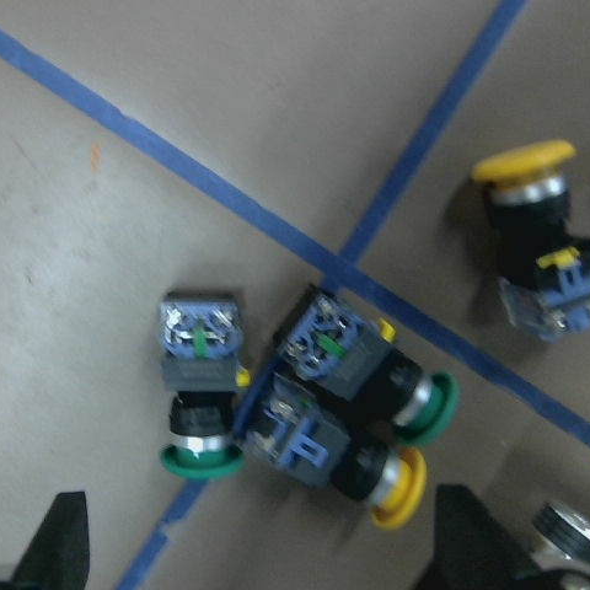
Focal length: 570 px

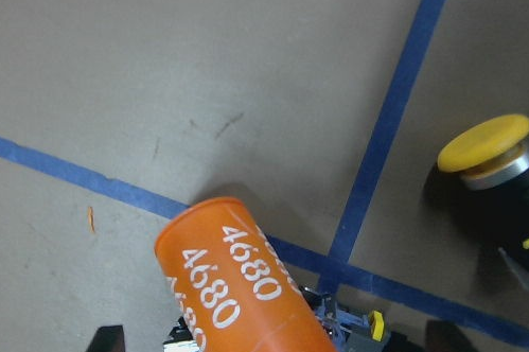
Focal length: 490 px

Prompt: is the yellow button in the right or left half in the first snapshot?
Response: right

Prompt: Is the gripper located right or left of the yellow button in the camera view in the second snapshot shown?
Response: left

